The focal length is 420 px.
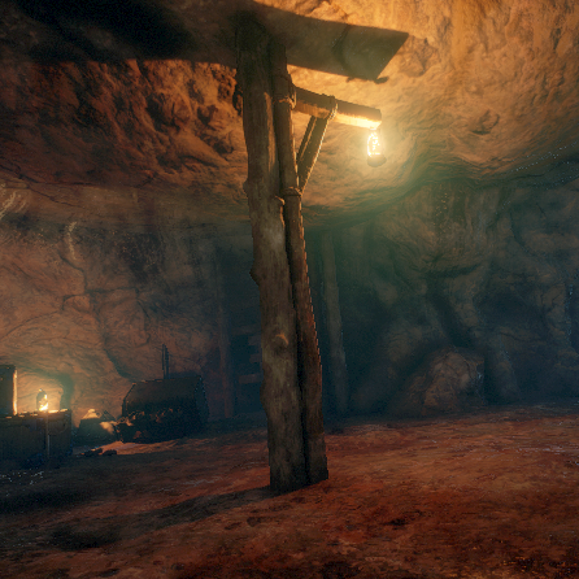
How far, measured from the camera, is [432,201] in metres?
9.13

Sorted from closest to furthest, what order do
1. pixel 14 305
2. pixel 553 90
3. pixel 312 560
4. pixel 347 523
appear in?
pixel 312 560 < pixel 347 523 < pixel 553 90 < pixel 14 305

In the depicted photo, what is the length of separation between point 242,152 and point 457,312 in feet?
21.2

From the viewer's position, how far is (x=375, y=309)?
11542 millimetres

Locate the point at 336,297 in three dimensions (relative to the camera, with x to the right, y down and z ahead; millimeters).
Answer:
(1168, 238, 9857)

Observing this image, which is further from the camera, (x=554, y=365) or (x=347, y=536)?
(x=554, y=365)

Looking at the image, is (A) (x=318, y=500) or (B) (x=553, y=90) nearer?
(A) (x=318, y=500)

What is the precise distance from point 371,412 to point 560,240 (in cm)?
642

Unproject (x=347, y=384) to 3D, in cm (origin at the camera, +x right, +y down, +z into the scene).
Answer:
(138, 226, 944)

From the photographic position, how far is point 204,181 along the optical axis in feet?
23.8

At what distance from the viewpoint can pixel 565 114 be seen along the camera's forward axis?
619 cm

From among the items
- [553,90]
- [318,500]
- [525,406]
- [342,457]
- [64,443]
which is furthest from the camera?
[64,443]

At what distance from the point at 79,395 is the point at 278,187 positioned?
9.70 meters

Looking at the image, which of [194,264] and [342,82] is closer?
[342,82]

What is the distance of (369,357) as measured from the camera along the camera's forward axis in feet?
34.7

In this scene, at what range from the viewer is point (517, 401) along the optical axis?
27.0 feet

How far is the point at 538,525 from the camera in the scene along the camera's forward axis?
213cm

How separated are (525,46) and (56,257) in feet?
34.7

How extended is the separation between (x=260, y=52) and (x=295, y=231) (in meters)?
1.94

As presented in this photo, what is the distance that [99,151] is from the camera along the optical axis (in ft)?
21.1

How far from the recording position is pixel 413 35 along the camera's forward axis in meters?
5.45

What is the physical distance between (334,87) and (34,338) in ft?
32.6

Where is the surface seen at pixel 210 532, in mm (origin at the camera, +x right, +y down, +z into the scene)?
(-541, 1706, 2812)
